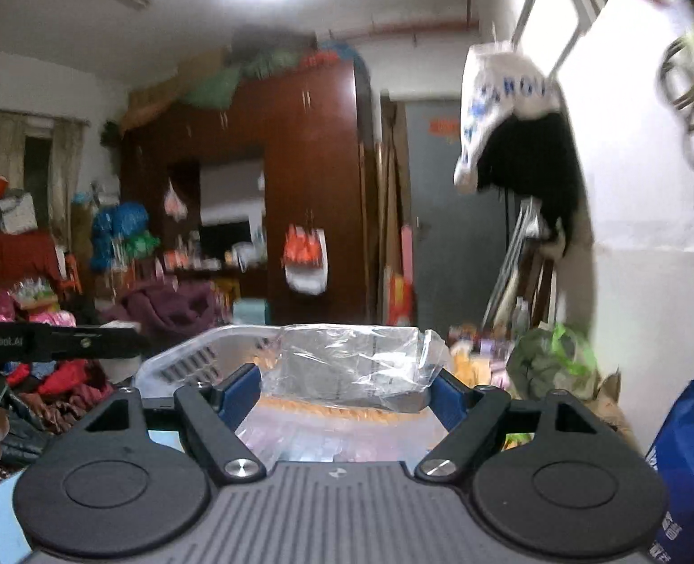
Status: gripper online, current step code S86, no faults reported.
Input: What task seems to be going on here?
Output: Moving a clear plastic item into or out of a bin
Input: Say whether the surface at (321, 142) is located less than 3.9 meters from the camera that shot this.
Output: yes
Input: What's the depth of the surface at (572, 241) in this frame? Report lengths in m.
Output: 1.08 meters.
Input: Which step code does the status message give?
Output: The current step code is S86.
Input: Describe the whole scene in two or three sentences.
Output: A black gripper is holding something in shiny clear plastic, with a pale see-through bin just behind it. The room is crowded with piles of cloth, bags and other household things. At the back are a tall reddish-brown wardrobe with items stacked on top and a grey door.
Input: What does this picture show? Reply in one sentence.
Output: A gripper with two blue-padded fingers holds a clear, crinkly plastic item in front of a whitish plastic bin in a cluttered room.
Input: The dark-red wardrobe near (310, 192) is how far from the camera? Report lengths in m.
Output: The dark-red wardrobe near (310, 192) sits about 2.44 meters away.
Input: how far is the dark-red wardrobe near (310, 192) from the surface at (292, 48) in real life
Report lengths in m.
Output: 1.41 meters or so.
